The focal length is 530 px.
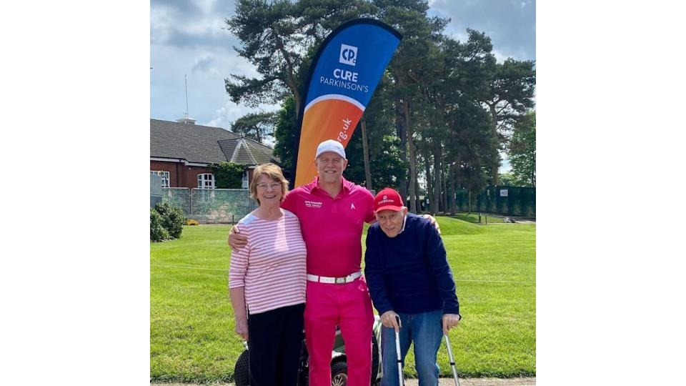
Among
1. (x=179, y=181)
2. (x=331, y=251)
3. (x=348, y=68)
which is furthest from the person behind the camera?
(x=179, y=181)

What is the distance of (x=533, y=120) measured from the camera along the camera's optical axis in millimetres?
32469

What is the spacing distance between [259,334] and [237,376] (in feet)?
2.49

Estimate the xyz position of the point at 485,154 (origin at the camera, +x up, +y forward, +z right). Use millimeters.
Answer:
(2185, 30484, 8148)

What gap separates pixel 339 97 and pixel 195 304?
14.0ft

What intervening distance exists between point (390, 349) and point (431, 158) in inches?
1230

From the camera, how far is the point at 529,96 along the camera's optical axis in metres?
31.8

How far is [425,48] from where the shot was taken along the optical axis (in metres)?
27.0

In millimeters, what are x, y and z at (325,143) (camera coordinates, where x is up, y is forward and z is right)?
(301, 3232, -106)

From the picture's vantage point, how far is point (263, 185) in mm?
3064

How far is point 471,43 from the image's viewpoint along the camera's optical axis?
29359mm

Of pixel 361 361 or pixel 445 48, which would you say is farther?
pixel 445 48

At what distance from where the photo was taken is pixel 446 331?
3146 millimetres

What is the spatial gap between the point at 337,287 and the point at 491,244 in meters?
14.1

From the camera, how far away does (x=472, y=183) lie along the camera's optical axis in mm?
32344

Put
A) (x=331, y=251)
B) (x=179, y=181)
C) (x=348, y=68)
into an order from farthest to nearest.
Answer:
(x=179, y=181), (x=348, y=68), (x=331, y=251)

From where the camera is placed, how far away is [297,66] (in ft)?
84.3

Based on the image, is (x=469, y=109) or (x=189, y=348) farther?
(x=469, y=109)

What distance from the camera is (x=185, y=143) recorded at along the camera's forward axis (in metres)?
30.1

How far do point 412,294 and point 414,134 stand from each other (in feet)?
94.8

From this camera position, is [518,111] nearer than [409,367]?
No

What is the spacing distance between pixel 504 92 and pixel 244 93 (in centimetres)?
1535

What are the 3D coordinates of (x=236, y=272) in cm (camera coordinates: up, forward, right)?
(-46, 305, -61)
